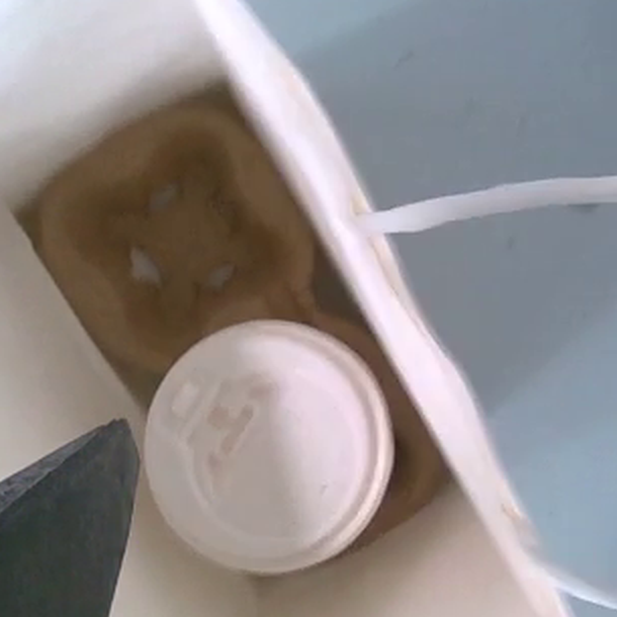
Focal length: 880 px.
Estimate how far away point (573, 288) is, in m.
0.452
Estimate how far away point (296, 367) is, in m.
0.309
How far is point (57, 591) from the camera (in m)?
0.112
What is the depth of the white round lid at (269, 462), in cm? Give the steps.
Physical size ≈ 8.9 cm
Endpoints: (269, 322), (269, 573)
Apparent size = 573 - 322 = 251 px
Depth = focal length · physical size / apparent size = 880 · 8.9 / 251 = 31.2 cm
